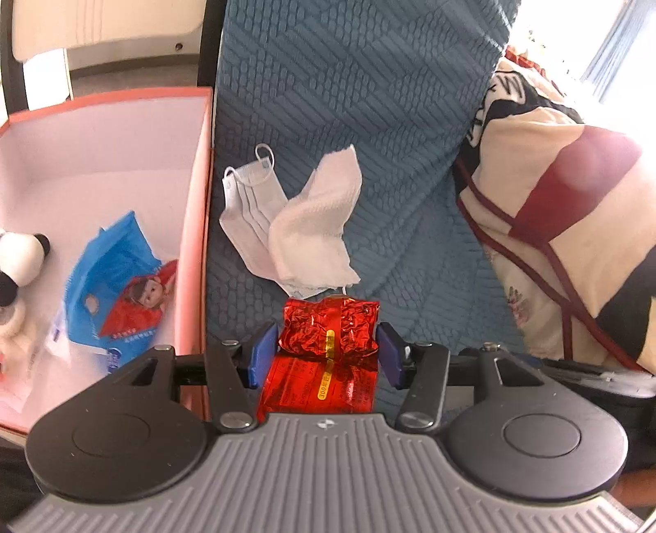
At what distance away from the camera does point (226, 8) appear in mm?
222

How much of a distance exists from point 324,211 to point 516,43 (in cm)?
61.0

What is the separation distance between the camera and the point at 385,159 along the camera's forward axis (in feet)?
1.335

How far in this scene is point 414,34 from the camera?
280mm

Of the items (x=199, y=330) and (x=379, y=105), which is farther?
(x=379, y=105)

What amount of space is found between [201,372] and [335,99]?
1.099 feet

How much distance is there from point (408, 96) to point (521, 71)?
0.800ft

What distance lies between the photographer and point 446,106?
365 millimetres

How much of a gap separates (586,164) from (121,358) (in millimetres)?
517

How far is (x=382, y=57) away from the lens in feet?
0.976

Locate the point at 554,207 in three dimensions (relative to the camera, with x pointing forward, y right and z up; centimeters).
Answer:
(29.5, 26.9, 6.3)

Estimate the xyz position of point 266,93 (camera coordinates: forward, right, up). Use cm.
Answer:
(30.8, -7.1, 18.7)

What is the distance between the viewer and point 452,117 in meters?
0.381

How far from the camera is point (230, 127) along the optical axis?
1.080 ft

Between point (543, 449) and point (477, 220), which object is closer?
point (543, 449)

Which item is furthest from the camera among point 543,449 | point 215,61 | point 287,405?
point 215,61

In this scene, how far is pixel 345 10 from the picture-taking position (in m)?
0.248

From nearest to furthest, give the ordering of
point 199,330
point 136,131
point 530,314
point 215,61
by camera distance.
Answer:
point 199,330, point 215,61, point 136,131, point 530,314

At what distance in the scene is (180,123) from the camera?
307mm

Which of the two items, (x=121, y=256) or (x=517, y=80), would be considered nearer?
(x=121, y=256)

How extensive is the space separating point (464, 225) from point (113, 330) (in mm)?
451

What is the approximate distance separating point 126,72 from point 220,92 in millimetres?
1690

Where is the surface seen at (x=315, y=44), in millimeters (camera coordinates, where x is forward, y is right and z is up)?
(271, -14, 229)
